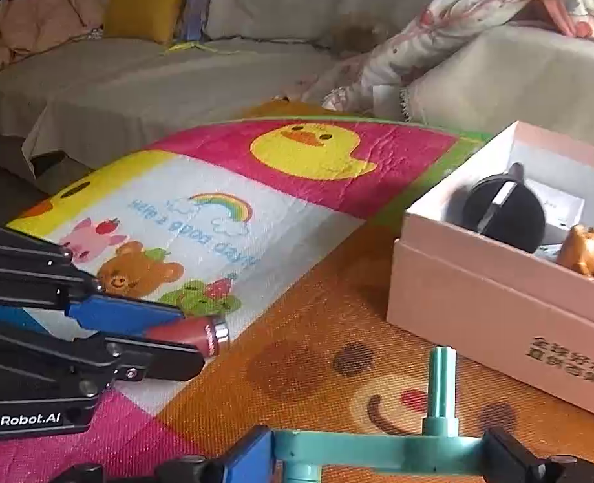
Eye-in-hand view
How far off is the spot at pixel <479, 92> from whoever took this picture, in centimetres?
47.3 centimetres
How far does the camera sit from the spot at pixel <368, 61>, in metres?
0.588 metres
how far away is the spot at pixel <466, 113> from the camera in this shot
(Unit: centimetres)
48.9 centimetres
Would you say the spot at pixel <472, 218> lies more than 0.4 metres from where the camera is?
no
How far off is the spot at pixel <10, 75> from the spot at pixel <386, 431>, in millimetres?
1755 millimetres
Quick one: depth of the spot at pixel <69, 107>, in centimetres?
105.2 centimetres
